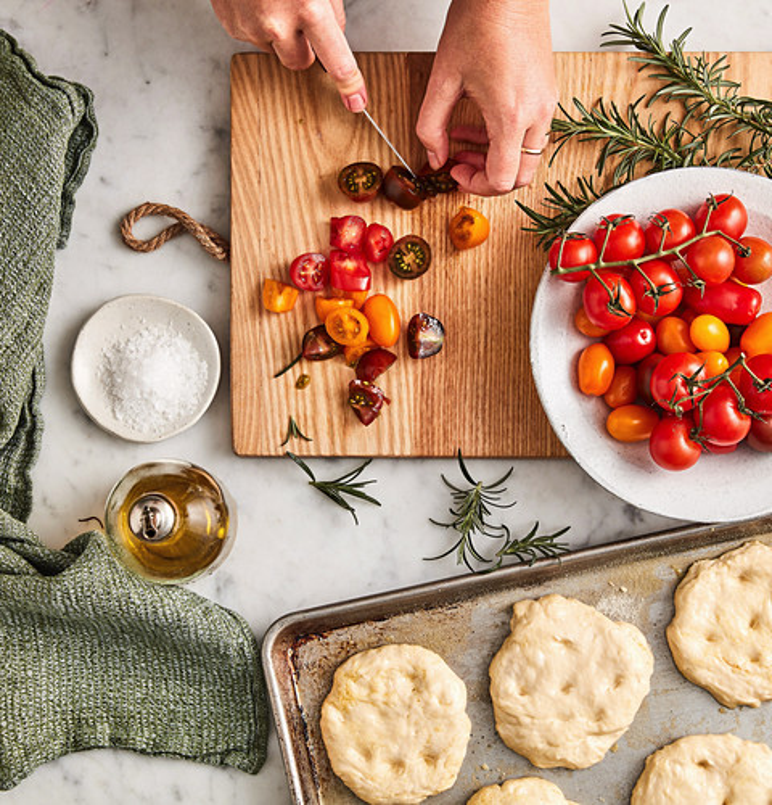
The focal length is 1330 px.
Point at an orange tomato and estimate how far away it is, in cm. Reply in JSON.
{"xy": [631, 422], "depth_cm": 73.9}
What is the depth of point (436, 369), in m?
0.787
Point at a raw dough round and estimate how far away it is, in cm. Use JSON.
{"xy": [566, 681], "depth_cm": 77.6}
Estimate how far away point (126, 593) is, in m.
0.765
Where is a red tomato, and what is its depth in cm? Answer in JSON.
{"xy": [722, 417], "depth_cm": 71.6}
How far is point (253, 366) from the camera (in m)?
0.788
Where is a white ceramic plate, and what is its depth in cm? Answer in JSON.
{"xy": [124, 329], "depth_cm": 79.3}
